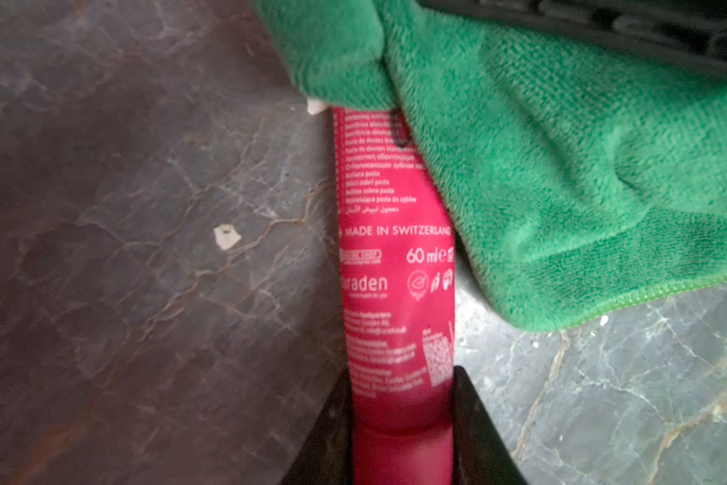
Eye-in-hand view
Prompt: Is the part of the green cloth at <621, 175> lost if only the right half of the frame is kept?
Response: No.

Prompt: If this photo were printed mirror-reversed across a two-page spread, which page would the green cloth at <621, 175> be on, left or right?
Response: Left.

